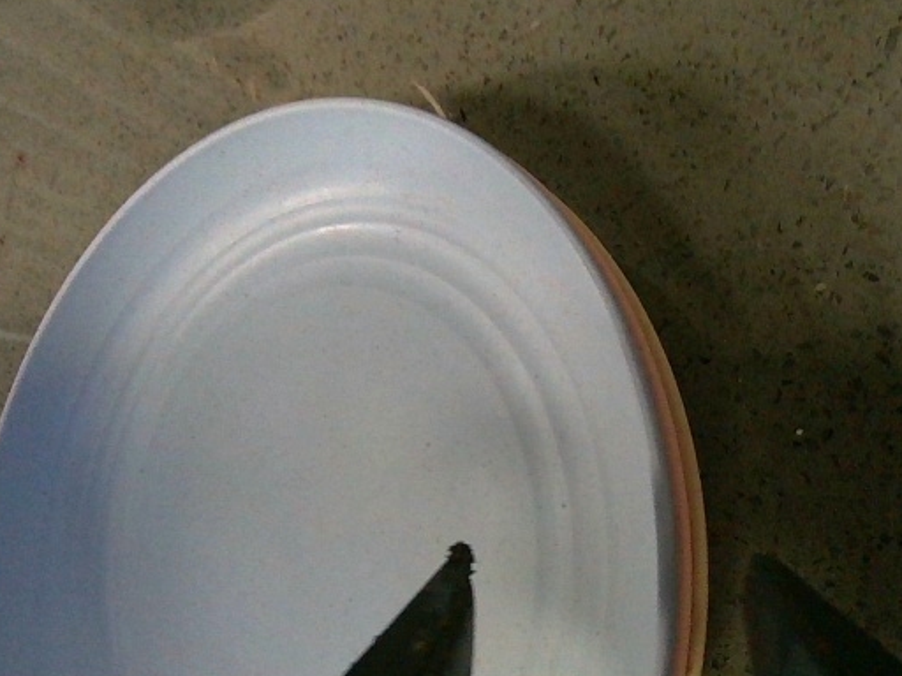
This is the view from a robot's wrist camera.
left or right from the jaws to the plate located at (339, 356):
left
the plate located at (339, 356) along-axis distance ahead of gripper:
3.4 in
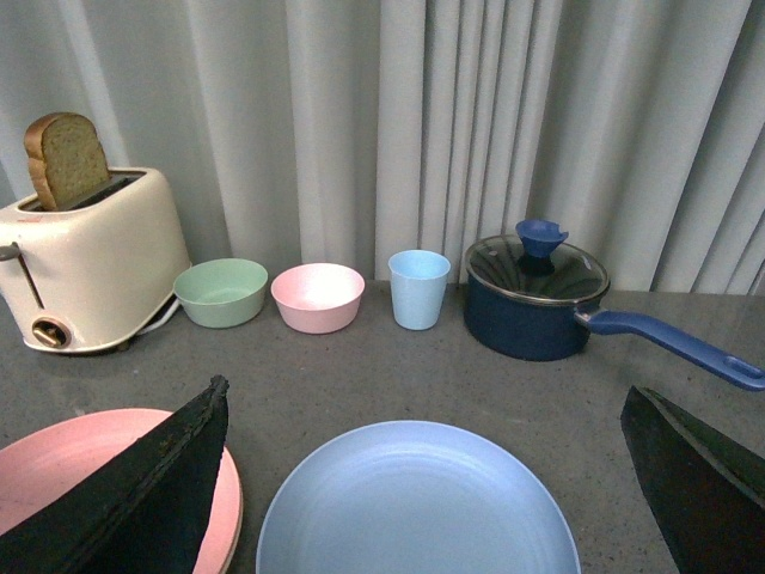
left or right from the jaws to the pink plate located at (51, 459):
left
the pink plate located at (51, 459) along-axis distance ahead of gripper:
7.7 in
